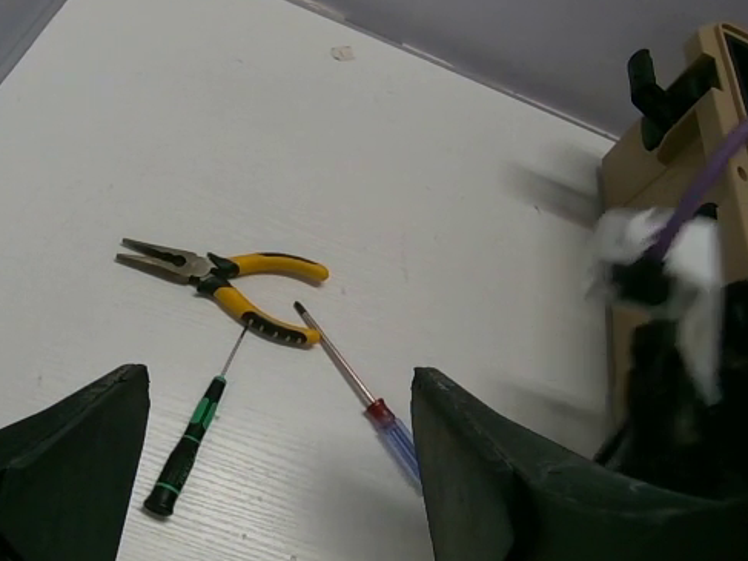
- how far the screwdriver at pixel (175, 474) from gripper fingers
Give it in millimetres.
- About 250 millimetres from the screwdriver at pixel (175, 474).
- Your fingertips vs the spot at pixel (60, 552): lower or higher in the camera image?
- In the camera image, the fingertips appear higher than the spot at pixel (60, 552).
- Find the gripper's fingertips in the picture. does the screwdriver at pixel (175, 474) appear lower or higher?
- The screwdriver at pixel (175, 474) is lower in the picture.
